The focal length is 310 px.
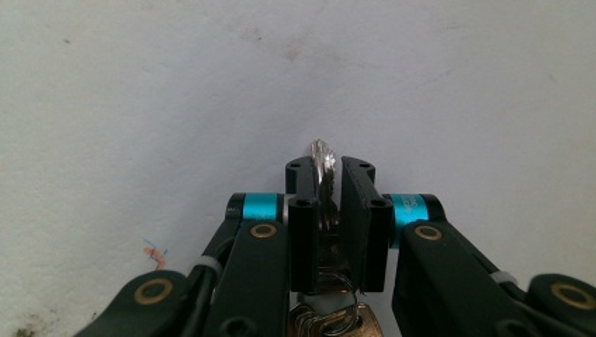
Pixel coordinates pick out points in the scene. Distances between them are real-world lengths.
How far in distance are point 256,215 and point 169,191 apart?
4.9 cm

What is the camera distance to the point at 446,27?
12.4cm

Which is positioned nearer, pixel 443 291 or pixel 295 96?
pixel 443 291

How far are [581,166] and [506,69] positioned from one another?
0.05 metres

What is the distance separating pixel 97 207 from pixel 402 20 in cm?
13.9

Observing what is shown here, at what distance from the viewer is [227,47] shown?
0.12m

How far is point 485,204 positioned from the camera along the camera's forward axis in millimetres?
114

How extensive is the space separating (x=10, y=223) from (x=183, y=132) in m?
0.07

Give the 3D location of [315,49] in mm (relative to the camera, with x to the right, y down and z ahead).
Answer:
(7, -48, 122)

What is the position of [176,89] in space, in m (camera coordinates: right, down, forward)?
(-0.047, -0.031, 0.118)

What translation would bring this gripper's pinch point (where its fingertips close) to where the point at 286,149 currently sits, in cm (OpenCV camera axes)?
(-1.4, -1.5, 0.2)

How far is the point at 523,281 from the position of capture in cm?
11.0

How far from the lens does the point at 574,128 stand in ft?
0.39

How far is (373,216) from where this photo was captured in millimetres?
74

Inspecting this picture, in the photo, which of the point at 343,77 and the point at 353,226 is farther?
the point at 343,77

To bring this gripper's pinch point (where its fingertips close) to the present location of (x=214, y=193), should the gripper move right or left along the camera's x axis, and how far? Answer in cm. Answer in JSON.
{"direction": "left", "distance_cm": 4.0}

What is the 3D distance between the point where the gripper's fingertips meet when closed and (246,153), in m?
0.03

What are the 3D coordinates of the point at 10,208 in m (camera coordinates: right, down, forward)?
(-0.105, 0.015, 0.111)

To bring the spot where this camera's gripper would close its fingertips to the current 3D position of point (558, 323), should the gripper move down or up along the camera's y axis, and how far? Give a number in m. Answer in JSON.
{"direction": "down", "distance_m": 0.018}

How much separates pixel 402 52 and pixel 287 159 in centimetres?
6.4

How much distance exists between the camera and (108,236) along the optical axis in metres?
0.11

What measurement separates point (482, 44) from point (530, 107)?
0.03 metres

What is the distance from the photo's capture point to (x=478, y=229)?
0.11m

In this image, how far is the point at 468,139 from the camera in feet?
0.39

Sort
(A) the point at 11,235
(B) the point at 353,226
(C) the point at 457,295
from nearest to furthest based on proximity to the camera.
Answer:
(C) the point at 457,295, (B) the point at 353,226, (A) the point at 11,235

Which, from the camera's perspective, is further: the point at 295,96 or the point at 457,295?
the point at 295,96

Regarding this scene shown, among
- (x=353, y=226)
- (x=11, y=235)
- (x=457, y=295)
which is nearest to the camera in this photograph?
(x=457, y=295)
